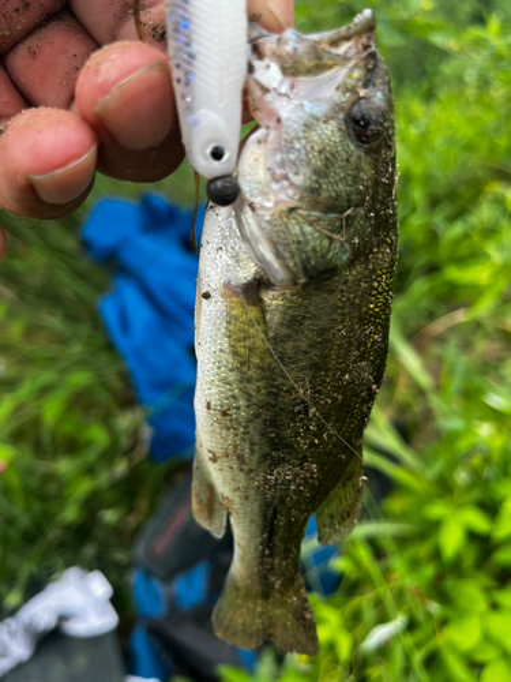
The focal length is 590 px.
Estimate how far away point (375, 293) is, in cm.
14.5
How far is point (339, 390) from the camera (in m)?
0.147
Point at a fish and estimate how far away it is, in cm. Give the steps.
Pixel: (296, 321)
Edge pixels: (252, 648), (329, 32)
Size in pixels = √((329 − 252)² + (648 − 32)²) = 621 px
True size ≈ 15.0 cm
Depth = focal length × true size ÷ size in pixels = 590 × 15.0 ÷ 621 = 14.3 cm
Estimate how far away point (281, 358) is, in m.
0.142
